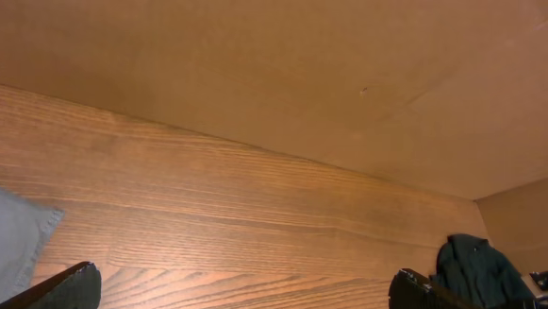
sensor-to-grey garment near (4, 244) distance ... 322 mm
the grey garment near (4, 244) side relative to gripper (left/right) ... left
